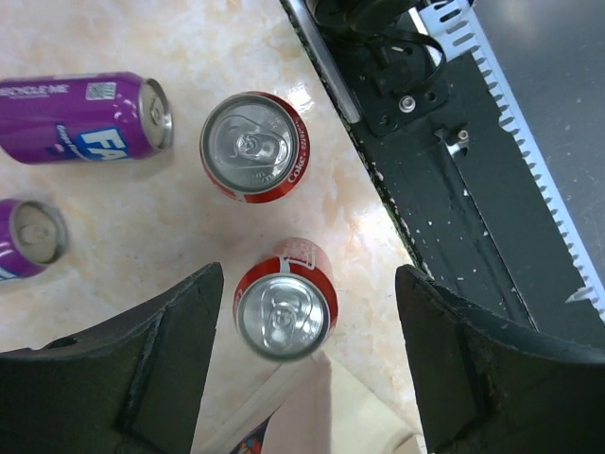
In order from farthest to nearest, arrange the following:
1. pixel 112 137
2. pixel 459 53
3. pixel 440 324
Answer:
pixel 459 53
pixel 112 137
pixel 440 324

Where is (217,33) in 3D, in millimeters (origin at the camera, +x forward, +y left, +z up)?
(305, 75, 162)

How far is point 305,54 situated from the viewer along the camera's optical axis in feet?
1.002

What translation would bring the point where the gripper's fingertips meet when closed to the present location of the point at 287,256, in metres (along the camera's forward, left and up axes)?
(0.077, 0.013, 0.001)

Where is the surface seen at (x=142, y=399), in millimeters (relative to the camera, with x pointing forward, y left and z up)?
(80, 36, -38)

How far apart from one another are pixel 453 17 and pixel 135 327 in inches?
12.97

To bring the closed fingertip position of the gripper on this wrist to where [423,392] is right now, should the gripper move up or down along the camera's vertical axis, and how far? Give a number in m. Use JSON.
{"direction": "down", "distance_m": 0.032}

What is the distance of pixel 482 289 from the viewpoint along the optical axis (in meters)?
0.322

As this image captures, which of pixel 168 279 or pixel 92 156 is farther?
pixel 168 279

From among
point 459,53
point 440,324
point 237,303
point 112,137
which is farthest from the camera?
point 459,53

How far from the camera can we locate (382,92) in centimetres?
29.5

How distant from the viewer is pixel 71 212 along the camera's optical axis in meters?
0.325

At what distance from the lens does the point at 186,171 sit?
1.045ft

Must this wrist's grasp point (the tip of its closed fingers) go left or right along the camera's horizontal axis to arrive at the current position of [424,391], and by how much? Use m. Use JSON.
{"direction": "right", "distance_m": 0.035}

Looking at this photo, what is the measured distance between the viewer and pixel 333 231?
0.321 meters

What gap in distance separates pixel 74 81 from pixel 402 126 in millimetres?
246

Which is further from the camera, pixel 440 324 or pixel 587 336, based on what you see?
pixel 587 336

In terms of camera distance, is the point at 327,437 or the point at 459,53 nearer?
the point at 327,437

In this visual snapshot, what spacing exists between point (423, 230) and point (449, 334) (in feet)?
0.772

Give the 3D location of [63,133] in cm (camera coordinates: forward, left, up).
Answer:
(25.6, 17.1, 6.6)

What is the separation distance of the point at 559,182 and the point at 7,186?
0.479 meters

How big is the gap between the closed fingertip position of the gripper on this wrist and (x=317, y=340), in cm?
8.0

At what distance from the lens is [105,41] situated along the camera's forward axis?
1.012 feet

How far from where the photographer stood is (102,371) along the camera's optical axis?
65 mm

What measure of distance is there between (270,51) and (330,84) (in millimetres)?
57

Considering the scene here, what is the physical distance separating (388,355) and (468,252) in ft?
0.380

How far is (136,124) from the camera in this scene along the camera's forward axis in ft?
0.840
